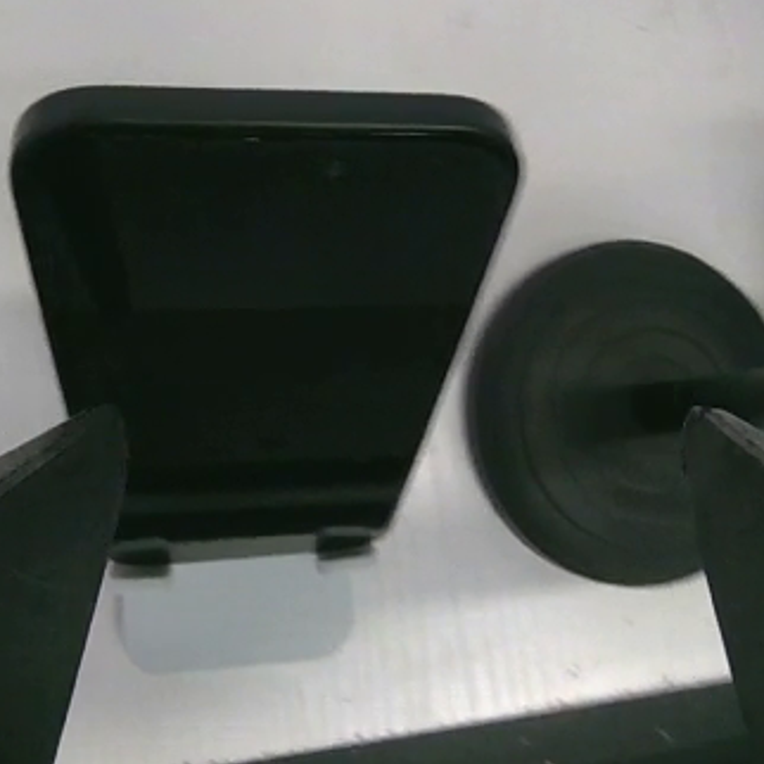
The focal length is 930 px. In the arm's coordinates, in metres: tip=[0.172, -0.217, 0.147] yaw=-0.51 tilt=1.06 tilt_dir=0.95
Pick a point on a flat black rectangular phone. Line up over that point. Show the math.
Flat black rectangular phone: at (266, 297)
Going straight down, the gripper lands at: (319, 451)
Gap right in the picture ≈ -0.022 m
Gap up in the picture ≈ 0.022 m
Picture right, in the arm's axes = (cos(yaw), sin(yaw)) = (cos(-0.51), sin(-0.51)) = (0.873, -0.488)
Picture up, in the arm's axes = (-sin(yaw), cos(yaw)) = (0.488, 0.873)
Move = gap right × picture right + gap up × picture up = -0.022 × (0.873, -0.488) + 0.022 × (0.488, 0.873) = (-0.008, 0.030) m
Goal = tip + move = (0.172, -0.217) + (-0.008, 0.030) = (0.164, -0.187) m
Distance to move = √((-0.008)² + 0.030²) = 0.031 m
Already lined up (within 0.02 m)? 0.031 ≥ 0.02, so no
